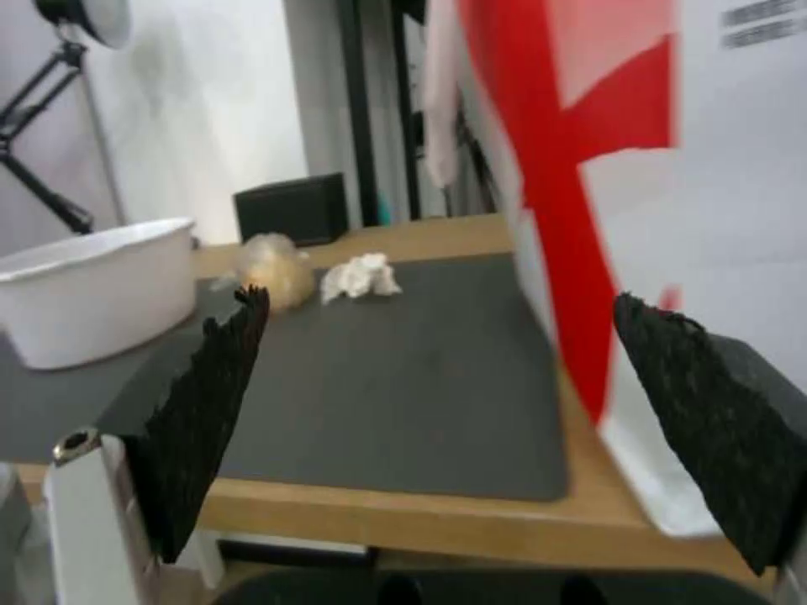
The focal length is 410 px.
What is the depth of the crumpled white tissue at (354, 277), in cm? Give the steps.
True size ~ 9.0 cm
Opposite edges: (321, 282), (393, 272)
Size in the image = sqrt((393 - 321)**2 + (282 - 272)**2) = 73 px
Depth = focal length * true size / size in the image = 410 * 9.0 / 73 = 50.5 cm
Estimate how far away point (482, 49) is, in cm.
24.9
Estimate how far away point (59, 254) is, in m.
0.54
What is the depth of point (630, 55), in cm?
16.1
